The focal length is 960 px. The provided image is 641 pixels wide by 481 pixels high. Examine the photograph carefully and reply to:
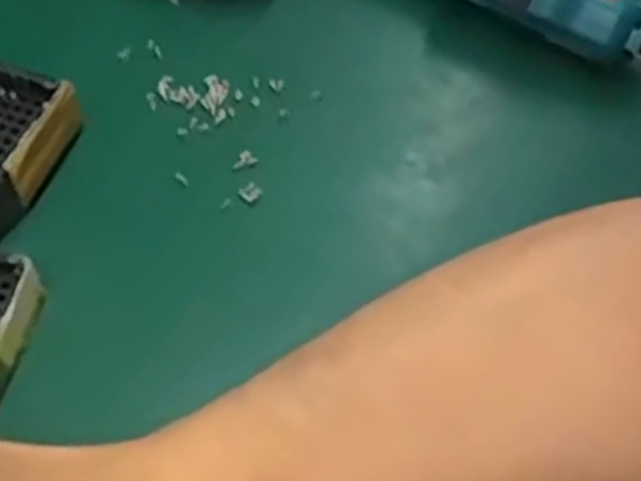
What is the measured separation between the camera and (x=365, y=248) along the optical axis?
42.2 centimetres

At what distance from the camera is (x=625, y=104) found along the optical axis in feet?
1.53

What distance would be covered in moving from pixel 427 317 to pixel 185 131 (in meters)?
0.18

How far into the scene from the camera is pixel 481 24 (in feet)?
1.56

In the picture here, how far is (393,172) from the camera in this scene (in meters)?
0.43

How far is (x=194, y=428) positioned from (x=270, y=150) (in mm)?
182

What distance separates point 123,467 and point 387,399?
7.6cm

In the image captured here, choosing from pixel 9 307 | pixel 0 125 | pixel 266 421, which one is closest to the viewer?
pixel 266 421

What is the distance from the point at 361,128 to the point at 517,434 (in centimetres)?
19.0

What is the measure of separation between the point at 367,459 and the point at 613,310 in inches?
3.74

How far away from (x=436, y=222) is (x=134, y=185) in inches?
5.29

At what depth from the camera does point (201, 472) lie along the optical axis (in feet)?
0.85

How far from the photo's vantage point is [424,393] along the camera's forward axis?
0.28 metres

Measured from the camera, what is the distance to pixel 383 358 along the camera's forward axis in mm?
284

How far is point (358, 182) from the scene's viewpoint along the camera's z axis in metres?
0.42

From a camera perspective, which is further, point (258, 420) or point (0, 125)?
point (0, 125)

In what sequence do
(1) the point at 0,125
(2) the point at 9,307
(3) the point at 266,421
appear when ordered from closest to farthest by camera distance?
(3) the point at 266,421 < (2) the point at 9,307 < (1) the point at 0,125

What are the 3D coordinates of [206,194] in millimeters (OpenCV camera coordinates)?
(-50, -20, 418)

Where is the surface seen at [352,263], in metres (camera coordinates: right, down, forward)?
(0.014, 0.010, 0.421)

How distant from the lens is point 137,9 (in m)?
0.48

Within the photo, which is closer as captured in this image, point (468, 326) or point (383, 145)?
point (468, 326)

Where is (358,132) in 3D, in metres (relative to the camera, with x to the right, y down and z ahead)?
(0.018, -0.049, 0.437)
